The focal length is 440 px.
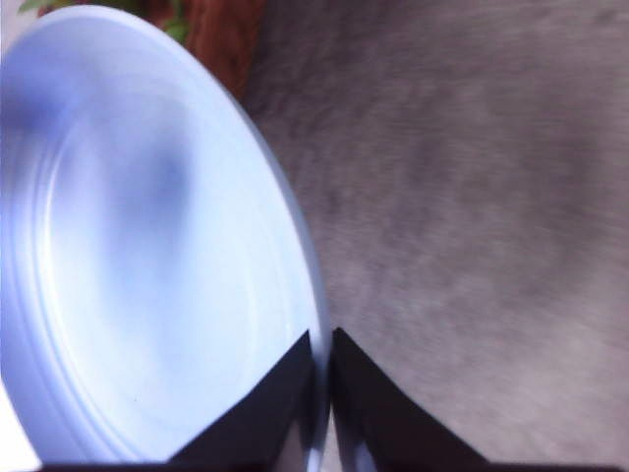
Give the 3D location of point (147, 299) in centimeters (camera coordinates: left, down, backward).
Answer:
(7.1, 2.6, -18.0)

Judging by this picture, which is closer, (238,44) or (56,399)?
(56,399)

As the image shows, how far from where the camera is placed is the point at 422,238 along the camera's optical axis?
21.7cm

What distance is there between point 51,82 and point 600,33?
210 mm

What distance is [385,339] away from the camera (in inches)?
8.99

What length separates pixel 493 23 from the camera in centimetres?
19.9

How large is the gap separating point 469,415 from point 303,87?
19.4 cm

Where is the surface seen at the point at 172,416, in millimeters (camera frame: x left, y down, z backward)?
(58, 70, -172)

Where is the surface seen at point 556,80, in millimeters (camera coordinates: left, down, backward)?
(-96, -64, -184)

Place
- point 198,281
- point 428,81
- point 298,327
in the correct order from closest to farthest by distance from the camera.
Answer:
point 298,327 < point 198,281 < point 428,81

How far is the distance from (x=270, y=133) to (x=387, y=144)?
82 millimetres

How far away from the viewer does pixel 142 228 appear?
0.178 metres

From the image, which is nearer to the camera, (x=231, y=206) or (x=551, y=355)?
(x=231, y=206)

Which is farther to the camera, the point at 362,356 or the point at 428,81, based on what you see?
the point at 428,81

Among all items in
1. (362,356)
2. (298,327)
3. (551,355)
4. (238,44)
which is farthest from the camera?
(238,44)

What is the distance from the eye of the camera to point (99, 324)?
0.199 m

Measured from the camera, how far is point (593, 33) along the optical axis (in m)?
0.177

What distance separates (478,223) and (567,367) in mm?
69

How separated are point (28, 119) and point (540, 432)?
246 mm

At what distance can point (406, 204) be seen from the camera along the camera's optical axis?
222 mm

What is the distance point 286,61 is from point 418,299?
0.524 ft

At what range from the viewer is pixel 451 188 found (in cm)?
20.9

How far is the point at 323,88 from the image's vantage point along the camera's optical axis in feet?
0.826
